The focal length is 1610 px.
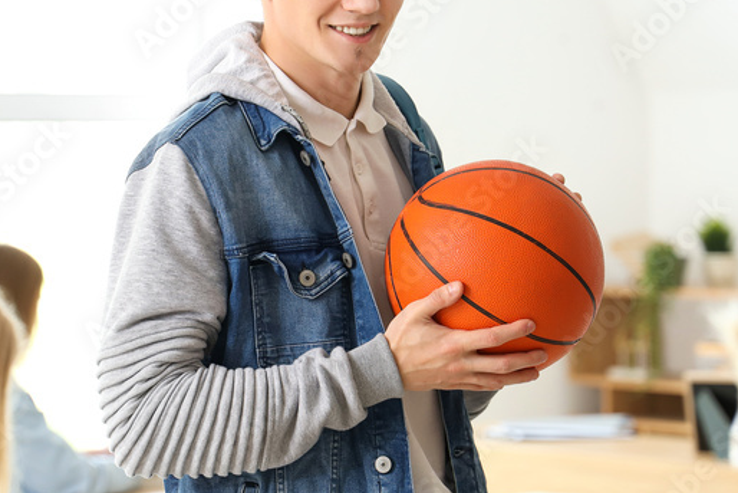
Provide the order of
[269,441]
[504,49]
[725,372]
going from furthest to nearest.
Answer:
[504,49], [725,372], [269,441]

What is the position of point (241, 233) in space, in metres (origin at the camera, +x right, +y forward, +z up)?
(-0.13, 1.63, 0.01)

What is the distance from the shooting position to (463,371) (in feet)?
5.28

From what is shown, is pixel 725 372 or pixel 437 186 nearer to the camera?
pixel 437 186

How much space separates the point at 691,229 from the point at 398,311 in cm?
515

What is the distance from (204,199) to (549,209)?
38 cm

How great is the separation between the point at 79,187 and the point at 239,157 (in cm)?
448

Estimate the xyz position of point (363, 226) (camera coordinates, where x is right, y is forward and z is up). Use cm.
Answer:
(-1, 179, 2)

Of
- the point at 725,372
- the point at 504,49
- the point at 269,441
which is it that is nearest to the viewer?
the point at 269,441

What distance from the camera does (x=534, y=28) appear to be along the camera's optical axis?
6570mm

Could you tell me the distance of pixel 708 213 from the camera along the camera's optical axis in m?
6.64

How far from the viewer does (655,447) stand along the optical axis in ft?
17.2

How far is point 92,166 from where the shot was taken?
6.06 metres

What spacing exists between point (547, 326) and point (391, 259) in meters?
0.18

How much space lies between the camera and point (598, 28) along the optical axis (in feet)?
22.3

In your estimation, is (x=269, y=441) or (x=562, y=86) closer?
(x=269, y=441)

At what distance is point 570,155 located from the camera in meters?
6.66

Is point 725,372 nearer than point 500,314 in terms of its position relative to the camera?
No

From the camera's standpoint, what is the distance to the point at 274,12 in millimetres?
1739

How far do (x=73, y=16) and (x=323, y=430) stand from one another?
15.0ft

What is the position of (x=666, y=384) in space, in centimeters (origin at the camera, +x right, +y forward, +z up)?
(114, 623, -53)

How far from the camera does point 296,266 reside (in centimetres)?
166

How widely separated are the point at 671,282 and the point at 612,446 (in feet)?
4.00
